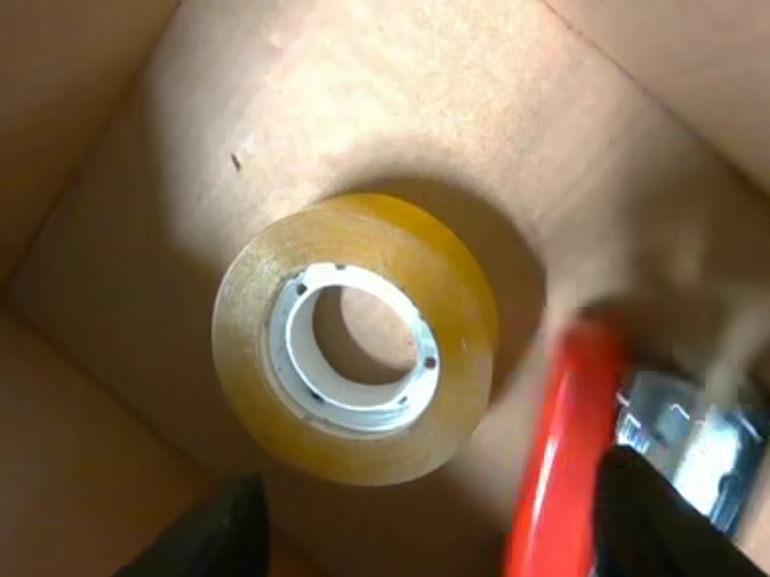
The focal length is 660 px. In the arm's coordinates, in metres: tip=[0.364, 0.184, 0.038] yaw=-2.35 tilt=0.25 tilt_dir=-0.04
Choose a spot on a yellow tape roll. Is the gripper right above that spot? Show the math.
Yellow tape roll: pixel (363, 434)
Going straight down, the gripper lands at: (439, 420)
Error right in the image ≈ -0.015 m
Error up in the image ≈ -0.005 m
Image right, in the arm's axes = (cos(yaw), sin(yaw)) = (cos(-2.35), sin(-2.35)) = (-0.703, -0.711)
Image up, in the arm's axes = (-sin(yaw), cos(yaw)) = (0.711, -0.703)
Move = error right × image right + error up × image up = -0.015 × (-0.703, -0.711) + (-0.005) × (0.711, -0.703) = (0.007, 0.014) m
Target = tip + move = (0.364, 0.184) + (0.007, 0.014) = (0.371, 0.198) m
Distance to move = √(0.007² + 0.014²) = 0.016 m
Lined up (within 0.02 m)? 0.016 < 0.02, so yes
